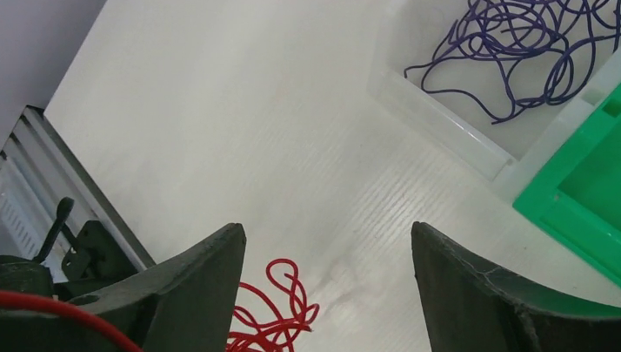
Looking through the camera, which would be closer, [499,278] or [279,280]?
[499,278]

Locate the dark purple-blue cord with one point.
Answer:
(528,29)

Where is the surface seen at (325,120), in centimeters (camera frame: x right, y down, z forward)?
(1.3, -4.5, 30.9)

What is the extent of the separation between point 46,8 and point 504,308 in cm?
57.4

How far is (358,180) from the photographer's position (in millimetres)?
289

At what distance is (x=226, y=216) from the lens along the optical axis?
341mm

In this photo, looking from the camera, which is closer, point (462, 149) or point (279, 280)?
point (462, 149)

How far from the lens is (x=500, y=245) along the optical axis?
0.782 feet

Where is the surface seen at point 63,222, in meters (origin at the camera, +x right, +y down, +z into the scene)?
(-0.264, 0.050, 0.414)

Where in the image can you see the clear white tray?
(437, 120)

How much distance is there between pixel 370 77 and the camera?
296 millimetres

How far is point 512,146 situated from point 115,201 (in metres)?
0.384

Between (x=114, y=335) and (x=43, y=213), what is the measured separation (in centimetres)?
49.5

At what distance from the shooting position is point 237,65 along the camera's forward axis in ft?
1.177

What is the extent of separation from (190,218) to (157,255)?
5.4cm

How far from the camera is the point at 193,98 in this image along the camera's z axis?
378 mm

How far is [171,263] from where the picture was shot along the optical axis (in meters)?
0.102

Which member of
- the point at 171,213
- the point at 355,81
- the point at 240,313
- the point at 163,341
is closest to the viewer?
the point at 163,341

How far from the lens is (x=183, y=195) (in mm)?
368
